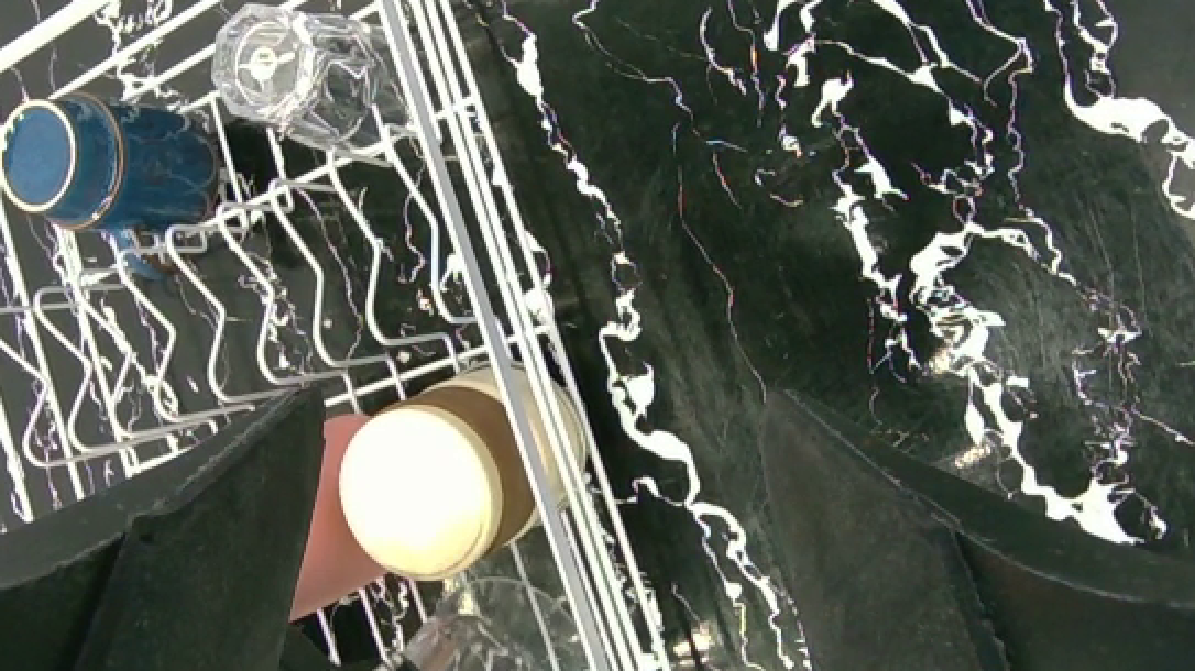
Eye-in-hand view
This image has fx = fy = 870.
**Question:** check: width of the dark blue cup < 3 cm? (yes/no)
**Answer:** No

**Question:** Depth to the dark blue cup, please. I need it in cm. No need to be exact. Digits only.
**Answer:** 37

